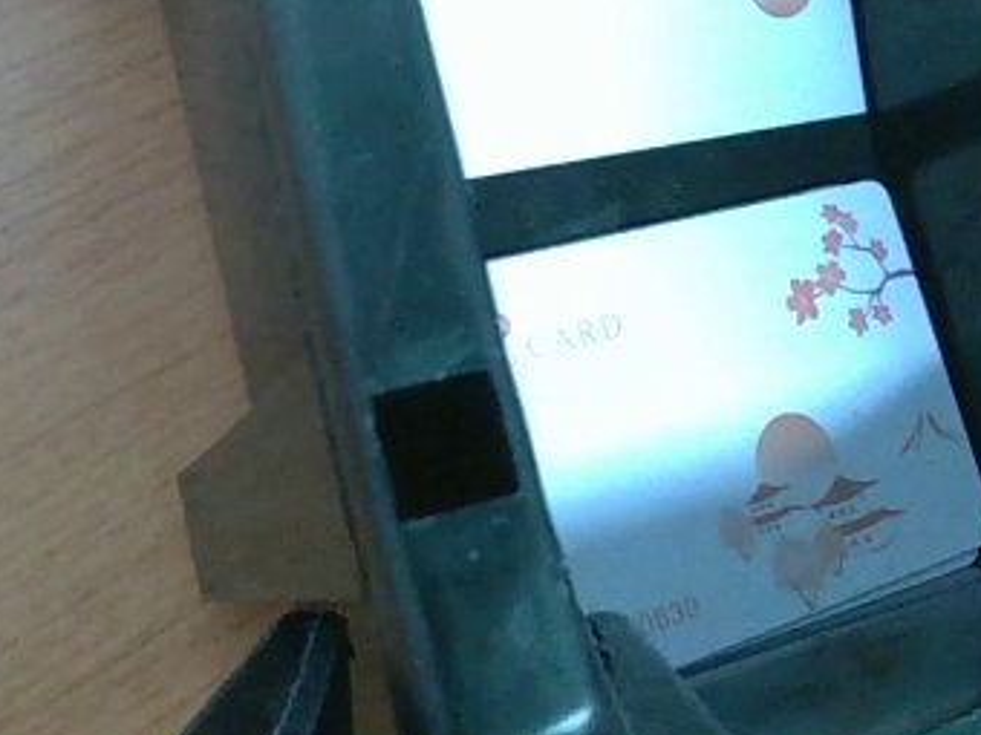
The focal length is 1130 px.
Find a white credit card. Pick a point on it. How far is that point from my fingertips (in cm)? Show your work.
Where the fingertips would meet: pixel (447, 684), depth ≈ 9.5 cm
White credit card: pixel (745, 428), depth ≈ 15.2 cm
Ahead = object depth − fingertip depth = 15.2 − 9.5 = 5.7 cm
Right of the fingertips ≈ 4.1 cm
Down from the fingertips ≈ -1.4 cm
Total distance = √(ahead² + right² + down²) = √(5.7² + 4.1² + (-1.4)²) = 7.2 cm
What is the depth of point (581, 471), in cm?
14.3
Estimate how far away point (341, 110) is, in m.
0.071
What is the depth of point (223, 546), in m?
0.116
